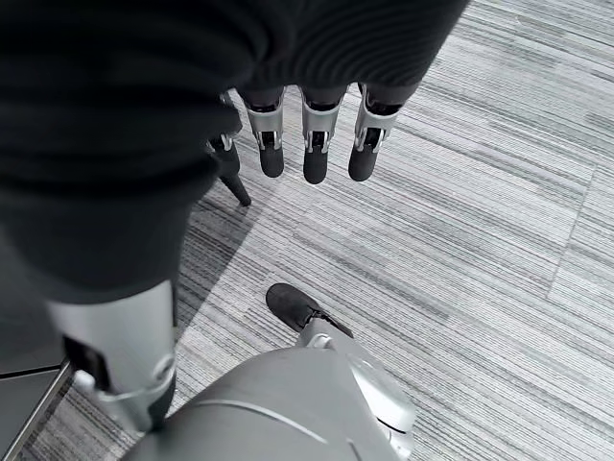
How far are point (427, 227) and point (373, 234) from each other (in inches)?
4.11

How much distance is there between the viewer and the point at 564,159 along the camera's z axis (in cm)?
59.3

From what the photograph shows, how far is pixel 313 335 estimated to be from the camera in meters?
0.366

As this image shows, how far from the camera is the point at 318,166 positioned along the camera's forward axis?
0.589 ft

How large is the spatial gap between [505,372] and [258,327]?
431mm

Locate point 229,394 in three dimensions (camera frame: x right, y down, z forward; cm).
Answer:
(-2.3, 5.4, 11.0)

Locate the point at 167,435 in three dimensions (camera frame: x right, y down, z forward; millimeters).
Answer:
(-36, 55, 87)

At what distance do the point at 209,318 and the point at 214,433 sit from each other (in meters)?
0.517

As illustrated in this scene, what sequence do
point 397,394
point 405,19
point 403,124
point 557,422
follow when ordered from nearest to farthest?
point 405,19 → point 397,394 → point 557,422 → point 403,124

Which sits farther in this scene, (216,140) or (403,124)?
(403,124)

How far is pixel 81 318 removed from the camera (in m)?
0.065

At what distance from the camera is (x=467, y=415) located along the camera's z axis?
19.62 inches

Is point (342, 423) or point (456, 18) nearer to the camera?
point (456, 18)

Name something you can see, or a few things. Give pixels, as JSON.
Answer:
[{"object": "grey floor", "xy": [498, 191]}]

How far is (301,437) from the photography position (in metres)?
0.100

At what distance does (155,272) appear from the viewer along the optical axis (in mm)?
70

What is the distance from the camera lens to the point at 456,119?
2.116ft

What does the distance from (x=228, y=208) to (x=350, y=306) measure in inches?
12.62
